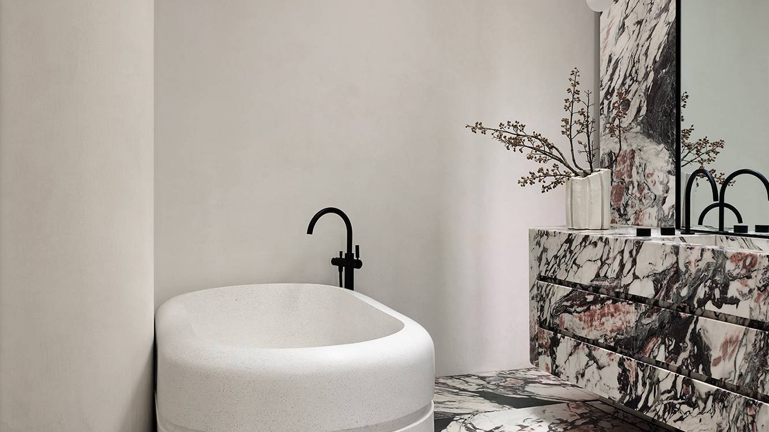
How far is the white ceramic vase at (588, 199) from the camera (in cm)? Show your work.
Opposite edges: (594, 171), (594, 229)
True span ≈ 23.5 cm
Span in pixels = 229 - 171 = 58 px
Focal length ≈ 740 px
Depth = focal length · true span / span in pixels = 740 · 23.5 / 58 = 299.8 cm
